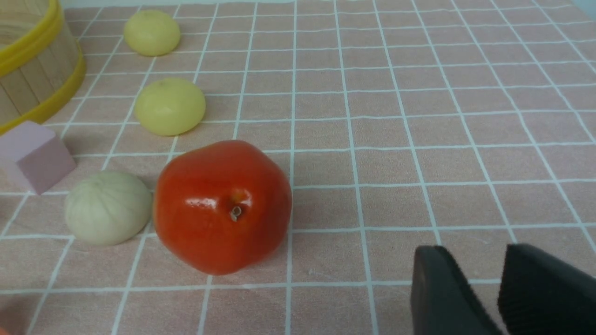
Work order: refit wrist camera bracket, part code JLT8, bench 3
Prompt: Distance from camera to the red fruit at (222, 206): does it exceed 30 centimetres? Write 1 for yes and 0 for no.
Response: 0

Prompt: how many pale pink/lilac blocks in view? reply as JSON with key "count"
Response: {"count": 1}

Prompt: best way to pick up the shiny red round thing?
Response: Wide, gentle grip around its sides

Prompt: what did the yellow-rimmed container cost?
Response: Can't tell its price from a photo.

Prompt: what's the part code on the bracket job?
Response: JLT8

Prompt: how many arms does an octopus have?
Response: Eight arms

